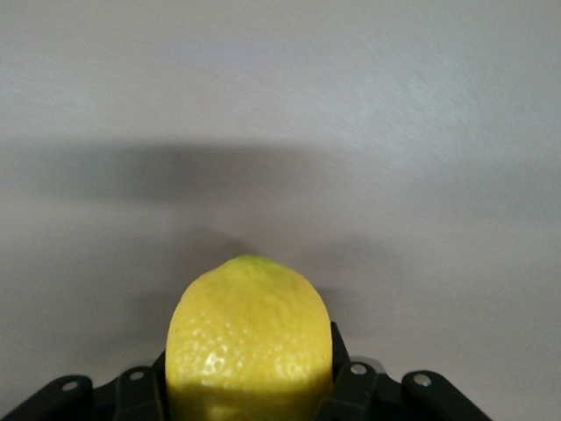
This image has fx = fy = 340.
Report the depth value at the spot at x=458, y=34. Roughly 0.162 m from the viewpoint.
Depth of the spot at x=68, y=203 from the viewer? It's 0.182 m away.
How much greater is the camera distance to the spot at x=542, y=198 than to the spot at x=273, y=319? Around 0.070 m deeper.
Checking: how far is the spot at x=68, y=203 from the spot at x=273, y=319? I get 0.141 m.
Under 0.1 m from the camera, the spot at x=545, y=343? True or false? False
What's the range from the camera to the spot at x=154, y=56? 0.167 m, roughly.
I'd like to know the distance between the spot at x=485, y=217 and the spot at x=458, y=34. ~0.093 m
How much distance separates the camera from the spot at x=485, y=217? Roughly 0.179 m.
